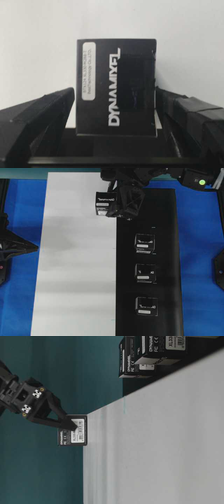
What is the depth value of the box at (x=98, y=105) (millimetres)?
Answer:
130 millimeters
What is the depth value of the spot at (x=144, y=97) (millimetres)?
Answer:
136 millimeters
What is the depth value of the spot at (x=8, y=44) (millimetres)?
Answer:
201 millimeters
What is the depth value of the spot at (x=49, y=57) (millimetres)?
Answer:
196 millimeters
